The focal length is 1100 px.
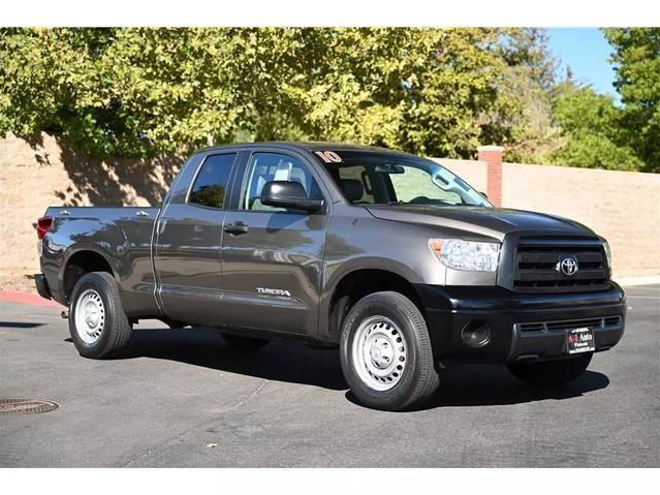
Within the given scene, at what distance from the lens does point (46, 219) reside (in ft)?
36.6

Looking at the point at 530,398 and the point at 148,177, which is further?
the point at 148,177

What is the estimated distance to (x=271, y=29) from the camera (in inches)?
734

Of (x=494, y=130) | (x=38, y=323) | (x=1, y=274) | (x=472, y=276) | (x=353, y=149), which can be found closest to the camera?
(x=472, y=276)

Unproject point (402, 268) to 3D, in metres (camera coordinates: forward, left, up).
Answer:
(7.86, -0.52, -0.15)

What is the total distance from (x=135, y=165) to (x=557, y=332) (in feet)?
48.4

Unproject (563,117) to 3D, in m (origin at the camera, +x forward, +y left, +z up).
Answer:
(42.04, -8.90, 4.96)

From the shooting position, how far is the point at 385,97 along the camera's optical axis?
2650 cm

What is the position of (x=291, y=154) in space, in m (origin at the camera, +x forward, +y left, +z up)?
(9.12, 0.32, 0.77)

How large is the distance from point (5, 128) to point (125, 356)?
9353mm

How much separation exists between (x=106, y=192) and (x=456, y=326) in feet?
47.6

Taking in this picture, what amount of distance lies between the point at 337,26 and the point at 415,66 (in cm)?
361

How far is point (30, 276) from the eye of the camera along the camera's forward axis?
1992 centimetres

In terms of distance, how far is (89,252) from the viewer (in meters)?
10.9

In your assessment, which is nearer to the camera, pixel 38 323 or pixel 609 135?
pixel 38 323

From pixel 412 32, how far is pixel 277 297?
15.1m

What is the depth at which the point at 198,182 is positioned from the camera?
987 centimetres

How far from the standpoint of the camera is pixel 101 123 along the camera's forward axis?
20.7m

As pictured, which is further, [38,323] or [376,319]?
[38,323]

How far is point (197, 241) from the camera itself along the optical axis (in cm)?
951

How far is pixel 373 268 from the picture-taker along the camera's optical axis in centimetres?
808

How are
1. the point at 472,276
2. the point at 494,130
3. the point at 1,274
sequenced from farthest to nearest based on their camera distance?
the point at 494,130, the point at 1,274, the point at 472,276

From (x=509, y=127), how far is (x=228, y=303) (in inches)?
1061
